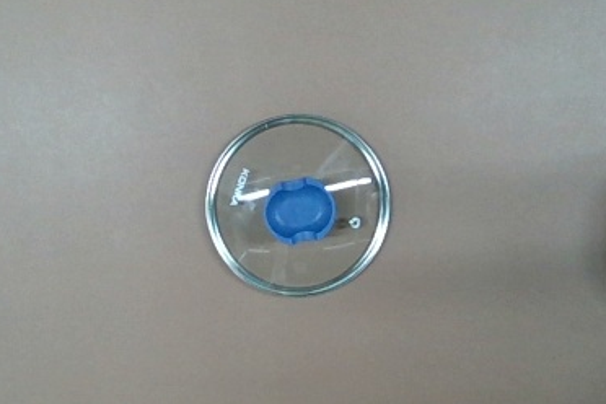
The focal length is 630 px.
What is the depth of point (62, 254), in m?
0.60
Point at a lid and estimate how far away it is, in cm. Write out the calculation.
Position in the image: (297, 196)
Edge pixels: (206, 206), (390, 206)
Span in the image = 390 - 206 = 184 px
True span ≈ 17.4 cm
Depth = focal length × true span / span in the image = 630 × 17.4 / 184 = 59.6 cm
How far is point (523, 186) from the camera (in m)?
0.60
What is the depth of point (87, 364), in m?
0.61
